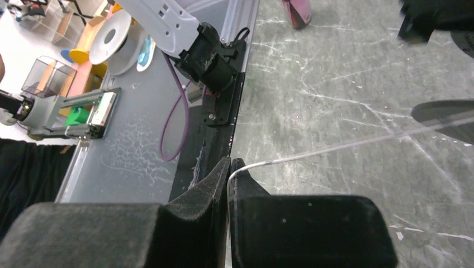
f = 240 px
Side of the small bottle with respect to the end effector: left or right?
Right
Along the approach vector, what's the offset from the TCP to the small bottle?
Around 36.1 cm
